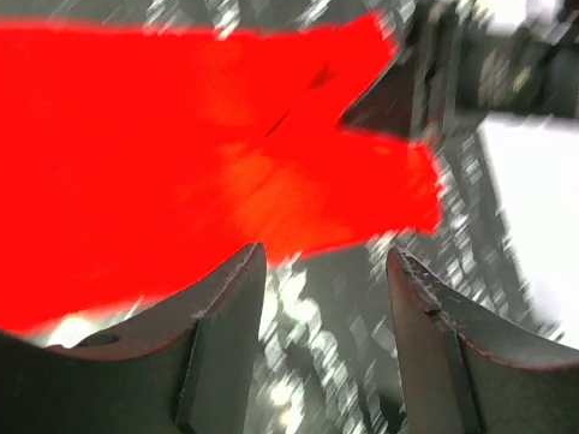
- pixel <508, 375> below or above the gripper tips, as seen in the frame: Below.
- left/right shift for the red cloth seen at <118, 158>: 16.5 centimetres left.
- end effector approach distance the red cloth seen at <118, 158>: 17.6 centimetres.
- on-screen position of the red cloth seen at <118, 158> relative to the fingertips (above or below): Above.
